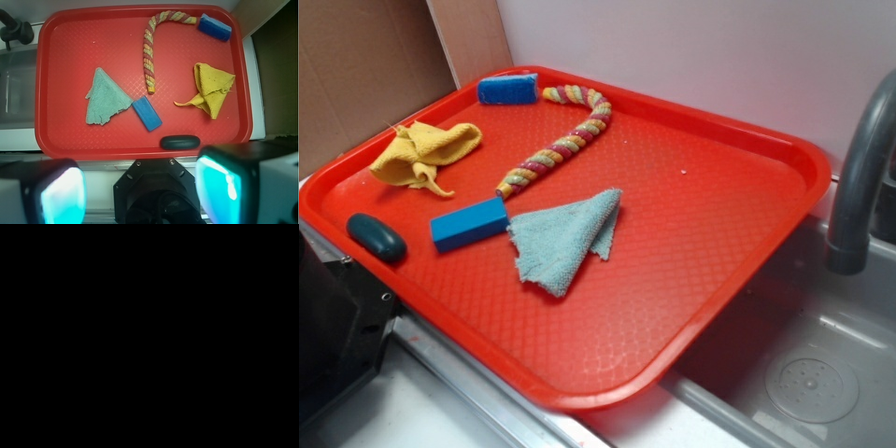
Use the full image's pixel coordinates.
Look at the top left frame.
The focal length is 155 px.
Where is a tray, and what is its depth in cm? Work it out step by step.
Location: (66, 70)
Endpoints: (35, 85), (247, 78)
Apparent size = √((247 − 35)² + (85 − 78)²) = 212 px
True size ≈ 40.7 cm
Depth = focal length × true size / apparent size = 155 × 40.7 / 212 = 29.8 cm
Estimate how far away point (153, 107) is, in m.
0.295
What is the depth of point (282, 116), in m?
0.262
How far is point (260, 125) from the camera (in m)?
0.300
